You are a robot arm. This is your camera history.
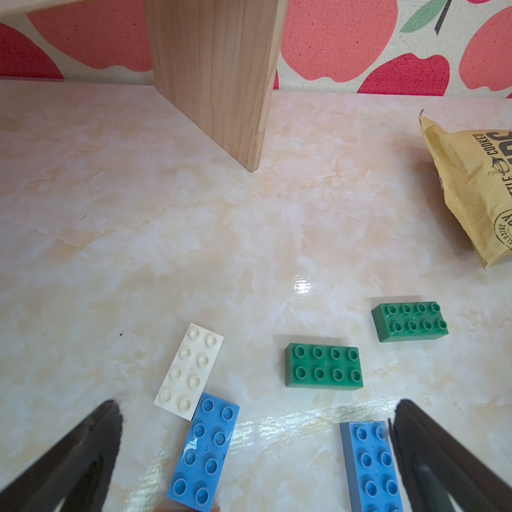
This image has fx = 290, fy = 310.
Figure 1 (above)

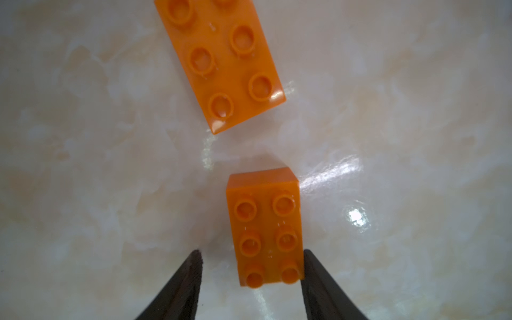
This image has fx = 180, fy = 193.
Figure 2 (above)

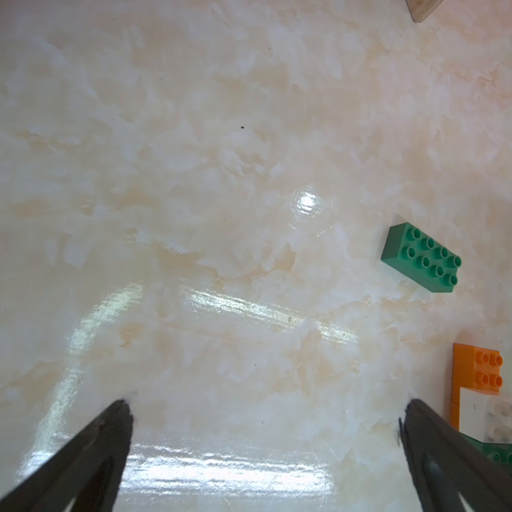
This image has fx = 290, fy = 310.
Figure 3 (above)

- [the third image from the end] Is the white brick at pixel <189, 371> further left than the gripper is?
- yes
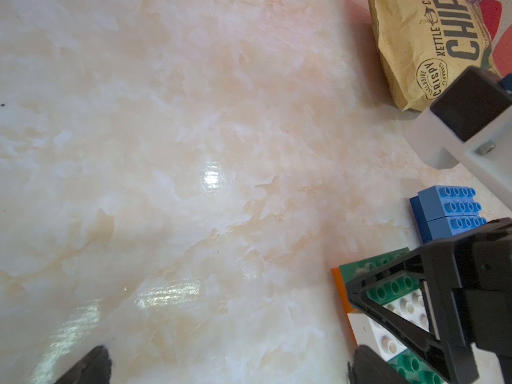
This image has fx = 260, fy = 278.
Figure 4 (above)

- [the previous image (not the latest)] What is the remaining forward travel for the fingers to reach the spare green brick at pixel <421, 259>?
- roughly 0.143m
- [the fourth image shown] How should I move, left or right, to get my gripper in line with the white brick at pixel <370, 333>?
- right
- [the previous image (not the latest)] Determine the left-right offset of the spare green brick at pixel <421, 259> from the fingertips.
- right: 0.123m
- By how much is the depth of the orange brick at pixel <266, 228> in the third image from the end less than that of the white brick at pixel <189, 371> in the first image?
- 0.154m
